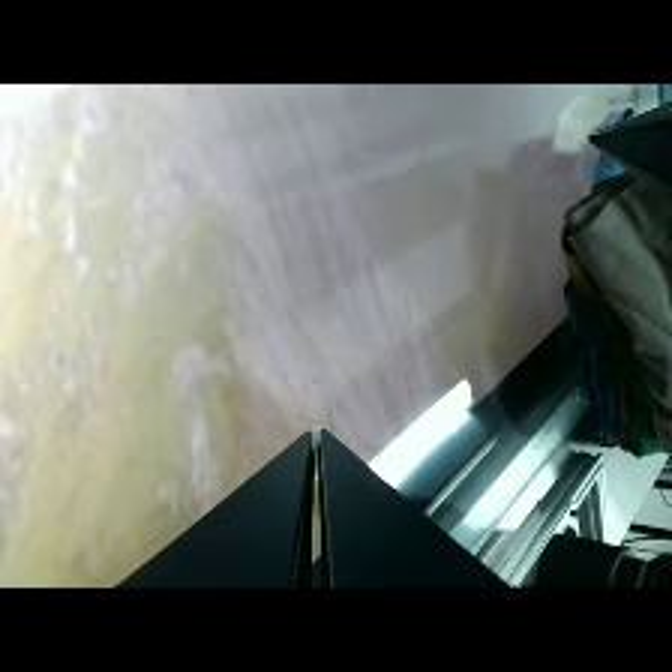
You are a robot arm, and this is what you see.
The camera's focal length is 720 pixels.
Determine whether the point at [604, 379] is positioned farther from the camera than the point at [247, 226]. Write 1 for yes and 0 for no. -> 1
what is distance of the point at [352, 310] to the camera
Give it in centimetres. Number only. -> 52
For this image, determine the depth of the point at [640, 484]. Give it in centimetres. Number only. -> 101
